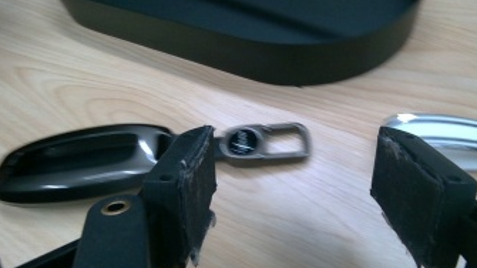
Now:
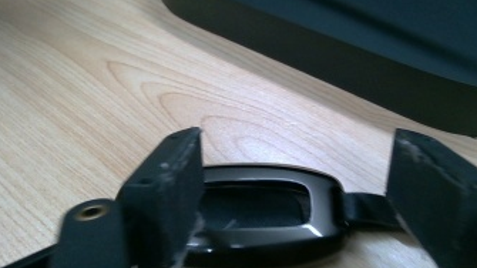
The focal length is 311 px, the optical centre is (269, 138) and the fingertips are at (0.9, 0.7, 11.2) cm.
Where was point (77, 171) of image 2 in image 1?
out of view
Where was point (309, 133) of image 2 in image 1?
[169, 101]
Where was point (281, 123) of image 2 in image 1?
[148, 97]
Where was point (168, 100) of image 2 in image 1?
[63, 91]
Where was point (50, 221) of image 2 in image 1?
out of view
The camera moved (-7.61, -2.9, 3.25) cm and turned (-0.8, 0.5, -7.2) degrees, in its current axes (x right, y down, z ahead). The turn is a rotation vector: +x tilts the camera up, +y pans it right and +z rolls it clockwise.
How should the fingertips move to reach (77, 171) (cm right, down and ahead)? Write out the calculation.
Match in image 1: out of view, so can't triangulate
Depth ≈ 13.9 cm
Right of the camera = (x - centre x) * depth / focal length = (77 - 269) * 13.9 / 311 = -8.6 cm
Down from the camera = (y - centre y) * depth / focal length = (171 - 138) * 13.9 / 311 = 1.5 cm
Offset = (right, down, depth) - fingertips = (-8.6, 1.5, 13.9) - (0.9, 0.7, 11.2) = (-9.5, 0.8, 2.7) cm
Would closing now pinch that exact spot? no
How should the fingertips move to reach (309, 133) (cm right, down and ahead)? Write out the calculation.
Match in image 1: (169, 101)
Lens distortion: small
Without the rotation = (169, 101) rotated by (0.8, -0.5, 7.2) degrees = (172, 84)
Parallax in x = 172 - 309 = -137 px
Pixels from centre = 172 - 269 = -97 px
Depth = (focal length * move right - pixels from centre * move ahead) / parallax = (311 * (-7.61) - (-97) * 3.25) / (-137) = (-2366.71 - (-315.25)) / (-137) = -2051.46 / (-137) = 15.0 cm
Right of the camera = (x - centre x) * depth / focal length = (309 - 269) * 15.0 / 311 = 1.9 cm
Down from the camera = (y - centre y) * depth / focal length = (133 - 138) * 15.0 / 311 = -0.2 cm
Offset = (right, down, depth) - fingertips = (1.9, -0.2, 15.0) - (0.9, 0.7, 11.2) = (1.0, -0.9, 3.8) cm
Would closing now pinch that exact spot? no
